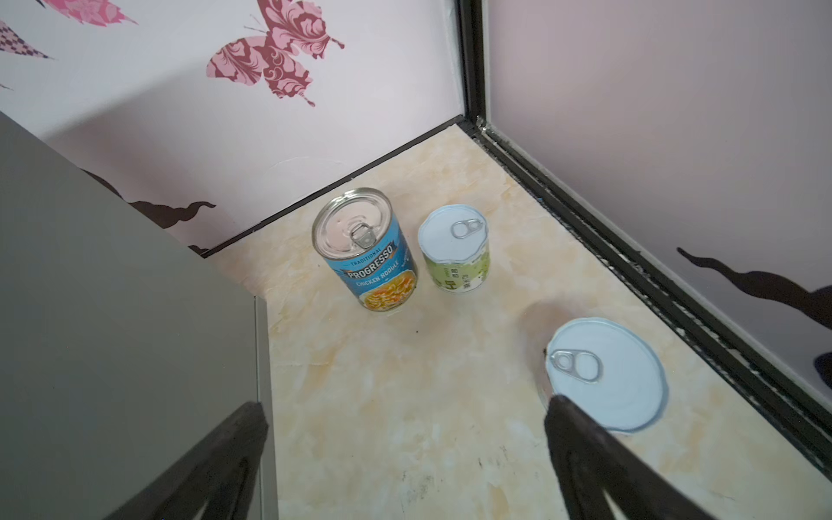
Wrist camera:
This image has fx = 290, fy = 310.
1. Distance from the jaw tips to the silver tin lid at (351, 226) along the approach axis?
The silver tin lid at (351, 226): 20.7 centimeters.
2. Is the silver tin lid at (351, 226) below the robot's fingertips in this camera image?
No.
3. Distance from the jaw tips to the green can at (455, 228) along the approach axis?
The green can at (455, 228): 22.6 centimeters.
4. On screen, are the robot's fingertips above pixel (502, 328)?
No.
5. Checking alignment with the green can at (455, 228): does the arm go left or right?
That's right.
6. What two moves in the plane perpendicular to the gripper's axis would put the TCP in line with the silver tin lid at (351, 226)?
It's 4.9 centimeters to the left and 2.7 centimeters down.
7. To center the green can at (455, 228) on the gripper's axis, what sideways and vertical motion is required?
The in-plane displacement from the gripper axis to the green can at (455, 228) amounts to 5.8 centimeters to the right and 3.8 centimeters down.
